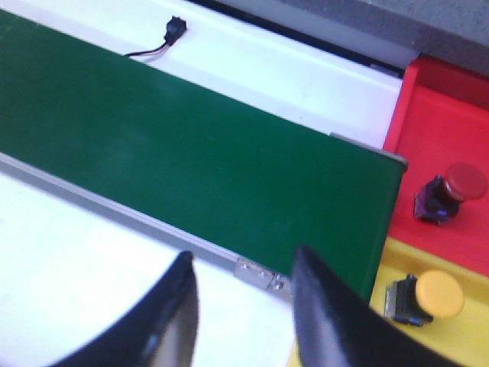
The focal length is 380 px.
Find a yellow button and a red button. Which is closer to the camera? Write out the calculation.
Yellow button: at (438, 292), depth ≈ 30.2 cm
Red button: at (466, 181), depth ≈ 34.6 cm
Depths: 30.2 < 34.6
Answer: yellow button
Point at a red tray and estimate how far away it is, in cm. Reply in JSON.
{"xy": [438, 129], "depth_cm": 46.4}
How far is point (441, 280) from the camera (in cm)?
30.6
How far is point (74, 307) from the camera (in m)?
0.35
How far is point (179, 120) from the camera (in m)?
0.37
